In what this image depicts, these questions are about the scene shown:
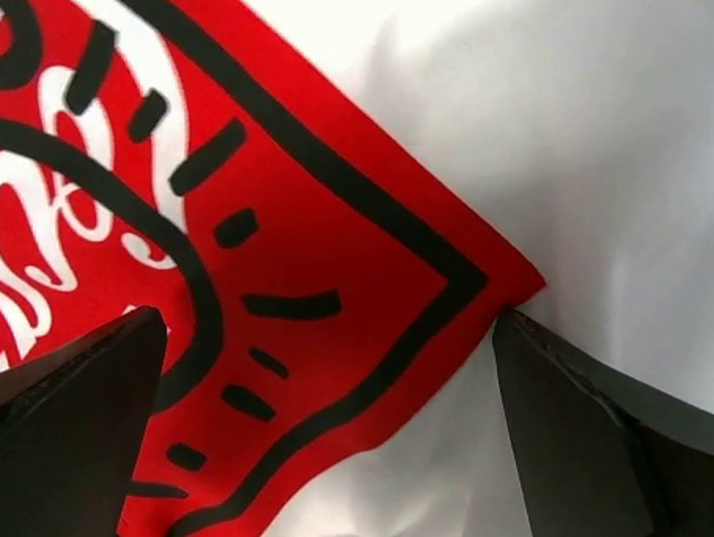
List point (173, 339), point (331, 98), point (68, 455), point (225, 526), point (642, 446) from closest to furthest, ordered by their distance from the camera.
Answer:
point (642, 446), point (68, 455), point (331, 98), point (173, 339), point (225, 526)

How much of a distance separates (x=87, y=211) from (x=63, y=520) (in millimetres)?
75

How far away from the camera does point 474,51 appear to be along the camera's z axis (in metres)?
0.123

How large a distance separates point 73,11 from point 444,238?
0.095 meters

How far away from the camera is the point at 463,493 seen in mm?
171

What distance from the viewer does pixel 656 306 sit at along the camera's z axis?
0.141 meters

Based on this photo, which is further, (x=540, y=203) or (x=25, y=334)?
(x=25, y=334)

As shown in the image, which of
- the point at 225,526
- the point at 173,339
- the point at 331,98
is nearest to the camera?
the point at 331,98

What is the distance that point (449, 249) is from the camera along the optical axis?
0.141 meters

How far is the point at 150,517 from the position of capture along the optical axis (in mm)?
187

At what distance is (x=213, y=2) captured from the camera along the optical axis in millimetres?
126

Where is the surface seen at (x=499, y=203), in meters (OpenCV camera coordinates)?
(0.031, -0.014, 0.136)

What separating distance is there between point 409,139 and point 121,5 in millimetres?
68

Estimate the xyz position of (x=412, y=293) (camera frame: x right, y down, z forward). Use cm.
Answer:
(1.3, 0.6, 14.7)

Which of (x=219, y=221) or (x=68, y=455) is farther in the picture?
(x=219, y=221)

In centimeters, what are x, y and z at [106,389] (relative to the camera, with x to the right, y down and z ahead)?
(-4.7, 2.3, 11.5)

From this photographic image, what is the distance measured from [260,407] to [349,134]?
0.078 m

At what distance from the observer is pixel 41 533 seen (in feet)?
0.305

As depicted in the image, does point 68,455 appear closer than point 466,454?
Yes

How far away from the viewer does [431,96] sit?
0.421 ft

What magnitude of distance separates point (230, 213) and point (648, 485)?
0.102 metres

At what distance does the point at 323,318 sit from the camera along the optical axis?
15.1cm

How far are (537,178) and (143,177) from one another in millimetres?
89
